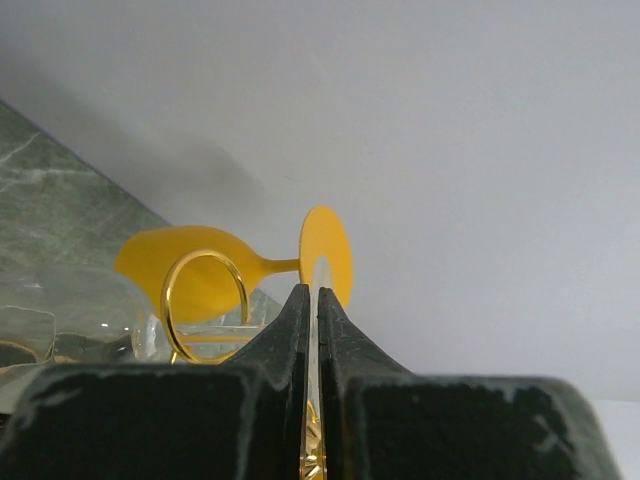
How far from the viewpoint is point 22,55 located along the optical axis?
12.69 inches

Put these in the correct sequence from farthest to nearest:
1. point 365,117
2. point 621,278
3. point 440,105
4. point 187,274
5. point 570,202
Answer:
point 621,278 > point 570,202 > point 365,117 > point 440,105 > point 187,274

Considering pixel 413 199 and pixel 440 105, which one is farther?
pixel 413 199

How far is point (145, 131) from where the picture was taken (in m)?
0.382

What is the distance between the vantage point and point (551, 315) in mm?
581

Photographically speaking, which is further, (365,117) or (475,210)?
(475,210)

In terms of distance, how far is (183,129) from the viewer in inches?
14.64

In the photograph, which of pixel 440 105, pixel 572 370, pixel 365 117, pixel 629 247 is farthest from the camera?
pixel 572 370

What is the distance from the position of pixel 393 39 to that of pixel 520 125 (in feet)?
0.409

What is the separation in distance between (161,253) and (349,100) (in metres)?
0.187

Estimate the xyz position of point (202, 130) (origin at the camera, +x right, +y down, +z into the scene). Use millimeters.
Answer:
(-110, -106, 369)

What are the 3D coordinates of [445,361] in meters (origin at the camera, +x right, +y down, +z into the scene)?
(0.286, 0.269, 0.882)

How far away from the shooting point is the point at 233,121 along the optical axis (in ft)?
1.163

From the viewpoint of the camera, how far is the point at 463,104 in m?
0.298

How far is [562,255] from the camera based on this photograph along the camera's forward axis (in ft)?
1.459

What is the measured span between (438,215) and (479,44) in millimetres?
198

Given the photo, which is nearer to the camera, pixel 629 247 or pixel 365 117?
pixel 365 117

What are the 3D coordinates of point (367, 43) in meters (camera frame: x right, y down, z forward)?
(0.034, -0.138, 0.269)

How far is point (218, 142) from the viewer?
1.251ft

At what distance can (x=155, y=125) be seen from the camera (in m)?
0.373

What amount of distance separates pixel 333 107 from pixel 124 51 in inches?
6.73

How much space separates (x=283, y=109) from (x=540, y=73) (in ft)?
0.638

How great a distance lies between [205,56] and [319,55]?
0.293 ft
